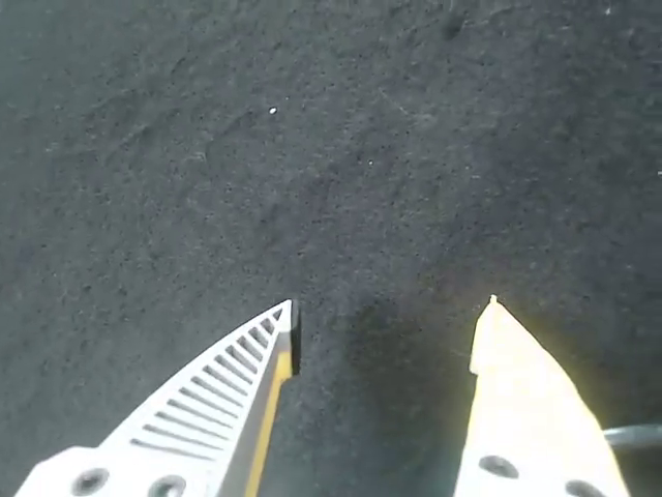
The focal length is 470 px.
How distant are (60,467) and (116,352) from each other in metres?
0.093

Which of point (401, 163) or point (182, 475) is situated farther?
point (401, 163)

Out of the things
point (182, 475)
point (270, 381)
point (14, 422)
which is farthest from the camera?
point (14, 422)

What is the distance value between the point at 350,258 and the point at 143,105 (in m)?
0.097

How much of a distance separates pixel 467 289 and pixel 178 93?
0.120 metres

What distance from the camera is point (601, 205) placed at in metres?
0.130

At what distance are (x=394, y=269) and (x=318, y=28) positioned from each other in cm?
8.6

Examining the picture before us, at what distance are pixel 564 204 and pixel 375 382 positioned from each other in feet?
0.243

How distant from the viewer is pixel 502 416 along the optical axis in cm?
8.4

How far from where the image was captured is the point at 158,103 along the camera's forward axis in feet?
0.565

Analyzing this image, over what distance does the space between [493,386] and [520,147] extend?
76 millimetres

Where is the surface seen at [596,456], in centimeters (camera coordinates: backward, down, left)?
(-7.5, 3.4, -4.4)

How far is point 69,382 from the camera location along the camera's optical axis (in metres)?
0.167

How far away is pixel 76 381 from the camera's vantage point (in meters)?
0.167

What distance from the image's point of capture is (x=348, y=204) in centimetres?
14.9

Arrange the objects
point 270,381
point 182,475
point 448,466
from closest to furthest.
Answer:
point 182,475
point 270,381
point 448,466

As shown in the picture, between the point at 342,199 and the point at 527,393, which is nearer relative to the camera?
the point at 527,393

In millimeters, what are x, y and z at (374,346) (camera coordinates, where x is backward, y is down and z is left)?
(-141, 31, -17)

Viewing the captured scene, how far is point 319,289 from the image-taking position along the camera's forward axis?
0.486 ft

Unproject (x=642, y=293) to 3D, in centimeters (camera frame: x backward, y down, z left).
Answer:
(-12.5, 1.4, -8.6)

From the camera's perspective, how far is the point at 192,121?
0.168 m

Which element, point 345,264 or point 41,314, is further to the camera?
point 41,314

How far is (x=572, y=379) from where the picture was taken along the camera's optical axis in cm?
12.7
